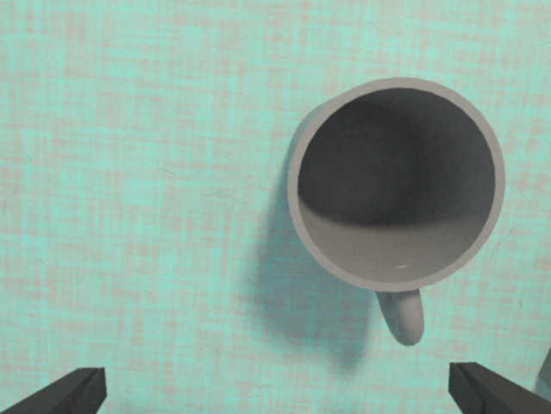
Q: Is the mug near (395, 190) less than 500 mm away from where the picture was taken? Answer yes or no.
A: Yes
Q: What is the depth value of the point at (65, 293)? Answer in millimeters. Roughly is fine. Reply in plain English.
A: In this image, the depth of the point at (65, 293) is roughly 246 mm.
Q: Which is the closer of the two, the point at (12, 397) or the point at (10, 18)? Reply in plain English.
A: Of the point at (12, 397) and the point at (10, 18), nearest the camera position is the point at (10, 18).
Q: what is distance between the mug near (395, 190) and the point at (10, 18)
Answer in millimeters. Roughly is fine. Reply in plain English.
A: The actual distance between the mug near (395, 190) and the point at (10, 18) is close to 205 mm.
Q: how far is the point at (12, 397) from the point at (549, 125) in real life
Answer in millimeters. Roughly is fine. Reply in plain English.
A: A straight line from the point at (549, 125) to the point at (12, 397) would be 321 mm long.
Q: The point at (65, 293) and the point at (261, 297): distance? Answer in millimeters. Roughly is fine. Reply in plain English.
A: The actual distance between the point at (65, 293) and the point at (261, 297) is close to 106 mm.
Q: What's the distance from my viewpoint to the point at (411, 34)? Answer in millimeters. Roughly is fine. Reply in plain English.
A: The point at (411, 34) sits 218 mm from the camera.
